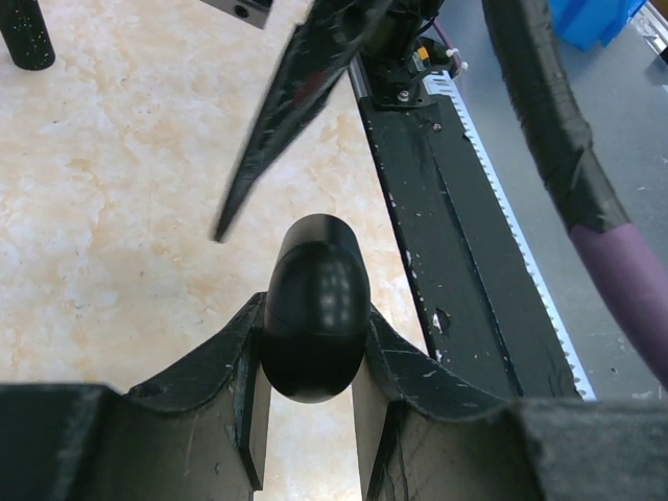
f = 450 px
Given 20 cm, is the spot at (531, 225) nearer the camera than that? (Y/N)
N.
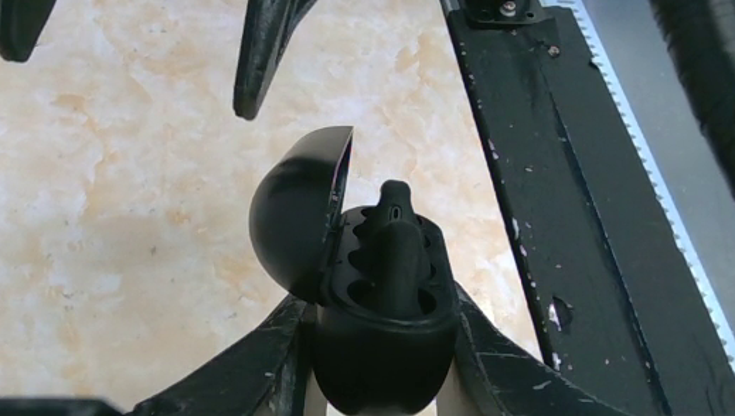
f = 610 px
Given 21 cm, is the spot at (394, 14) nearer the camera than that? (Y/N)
N.
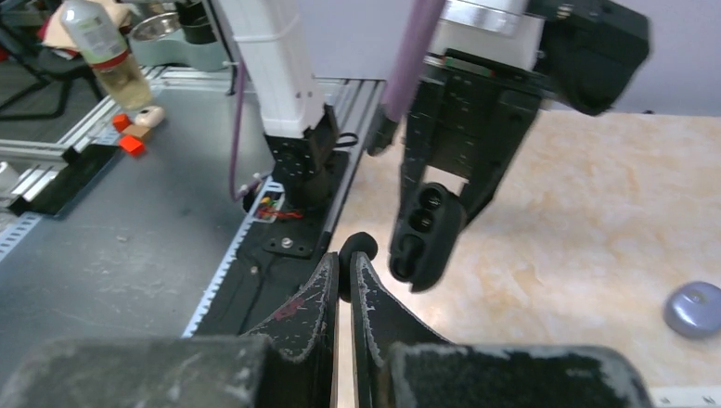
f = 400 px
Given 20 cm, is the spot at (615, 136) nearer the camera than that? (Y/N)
N.
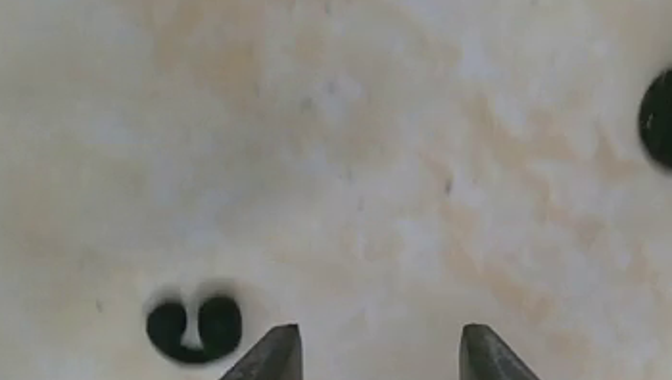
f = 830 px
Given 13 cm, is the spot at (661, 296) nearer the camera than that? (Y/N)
N.
